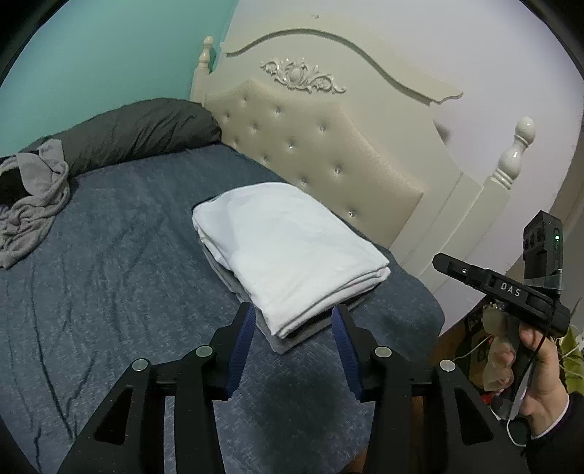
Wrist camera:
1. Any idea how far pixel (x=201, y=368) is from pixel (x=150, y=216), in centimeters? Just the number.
62.5
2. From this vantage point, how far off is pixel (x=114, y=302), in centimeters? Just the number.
34.5
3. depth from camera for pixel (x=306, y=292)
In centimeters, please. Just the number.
28.9
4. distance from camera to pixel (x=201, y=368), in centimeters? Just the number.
7.2
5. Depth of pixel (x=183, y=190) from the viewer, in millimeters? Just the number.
670
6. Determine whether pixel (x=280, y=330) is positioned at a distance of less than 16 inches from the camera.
yes
